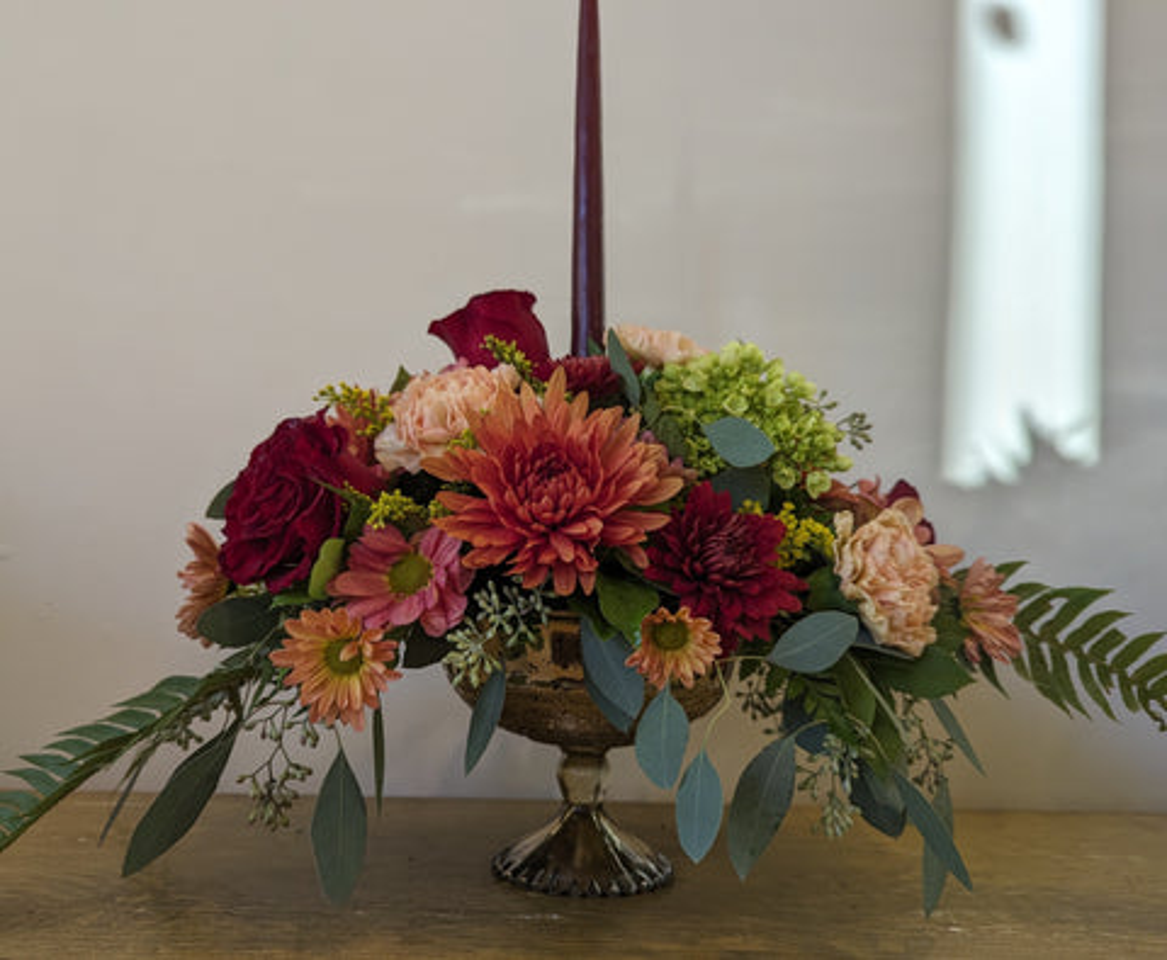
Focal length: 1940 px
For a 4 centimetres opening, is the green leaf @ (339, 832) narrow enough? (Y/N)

Y

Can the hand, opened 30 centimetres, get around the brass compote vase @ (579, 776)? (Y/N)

Y

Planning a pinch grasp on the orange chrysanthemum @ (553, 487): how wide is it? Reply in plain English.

It measures about 10.7 centimetres.

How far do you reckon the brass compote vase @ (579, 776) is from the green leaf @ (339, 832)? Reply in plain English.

Just about 16.4 centimetres.

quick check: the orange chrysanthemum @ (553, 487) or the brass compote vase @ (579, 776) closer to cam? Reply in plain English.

The orange chrysanthemum is nearer.

